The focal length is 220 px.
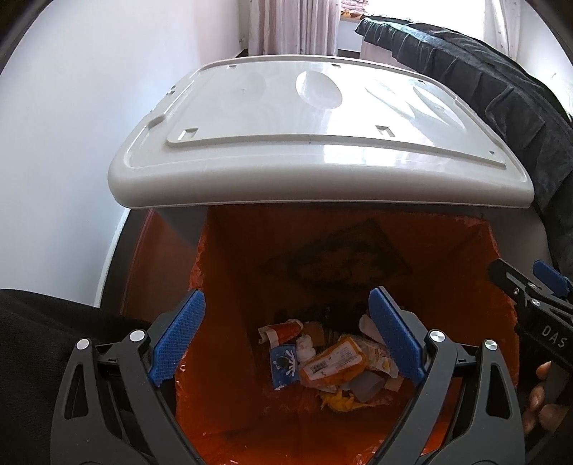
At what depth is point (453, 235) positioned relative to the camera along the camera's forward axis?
0.228 metres

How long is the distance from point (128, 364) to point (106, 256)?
537 millimetres

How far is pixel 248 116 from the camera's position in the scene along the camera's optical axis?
0.740 ft

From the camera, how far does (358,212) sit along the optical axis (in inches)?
8.30

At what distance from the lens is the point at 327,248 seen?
26.1 centimetres

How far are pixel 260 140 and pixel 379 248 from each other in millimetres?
187

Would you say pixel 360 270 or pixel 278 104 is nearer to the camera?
pixel 278 104

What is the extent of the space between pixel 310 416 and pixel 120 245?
0.597m

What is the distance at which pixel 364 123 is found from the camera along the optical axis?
22.3 centimetres

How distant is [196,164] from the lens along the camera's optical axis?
0.172m

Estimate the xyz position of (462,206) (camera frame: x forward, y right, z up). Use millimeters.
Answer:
(200, 205, 32)

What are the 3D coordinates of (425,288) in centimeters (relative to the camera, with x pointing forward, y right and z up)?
(32.8, 24.3, -9.8)

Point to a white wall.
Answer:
[72, 143]

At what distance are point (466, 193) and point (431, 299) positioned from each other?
0.223m

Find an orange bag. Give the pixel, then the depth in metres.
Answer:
(229, 272), 0.236 metres

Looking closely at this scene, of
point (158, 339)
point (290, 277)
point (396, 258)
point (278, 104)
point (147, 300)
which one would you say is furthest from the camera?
point (147, 300)

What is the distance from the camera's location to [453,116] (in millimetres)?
281

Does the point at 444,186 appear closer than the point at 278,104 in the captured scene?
Yes

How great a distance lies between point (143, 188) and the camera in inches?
6.48
